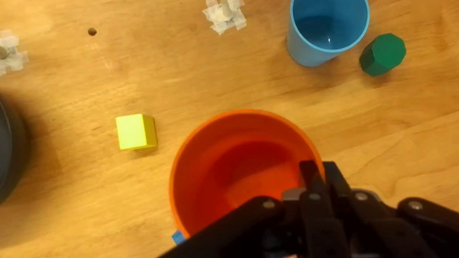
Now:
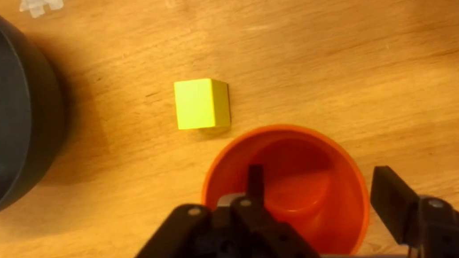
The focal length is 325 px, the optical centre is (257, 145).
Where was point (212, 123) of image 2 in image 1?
[145, 144]
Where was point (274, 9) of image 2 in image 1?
[182, 69]
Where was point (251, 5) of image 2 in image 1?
[166, 66]
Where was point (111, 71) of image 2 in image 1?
[63, 113]
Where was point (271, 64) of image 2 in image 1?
[183, 103]
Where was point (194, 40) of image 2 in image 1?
[127, 89]
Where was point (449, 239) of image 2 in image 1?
on the gripper
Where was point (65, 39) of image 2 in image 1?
[25, 91]
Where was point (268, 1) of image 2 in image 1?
[177, 64]
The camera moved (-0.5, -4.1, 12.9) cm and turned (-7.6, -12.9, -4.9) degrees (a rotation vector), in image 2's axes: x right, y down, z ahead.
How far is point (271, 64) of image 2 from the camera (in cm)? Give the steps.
Same point in image 1: (183, 103)
Lens distortion: small
Corrected for the turn = (183, 103) rotated by (7.6, 12.9, 4.9) degrees = (262, 56)
Parallax in x = 262 − 271 = -9 px, too small to triangulate
Depth ≈ 25.0 cm
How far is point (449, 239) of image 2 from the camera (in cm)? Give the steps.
Same point in image 1: it moves with the camera, so can't triangulate
Depth ≈ 9.4 cm
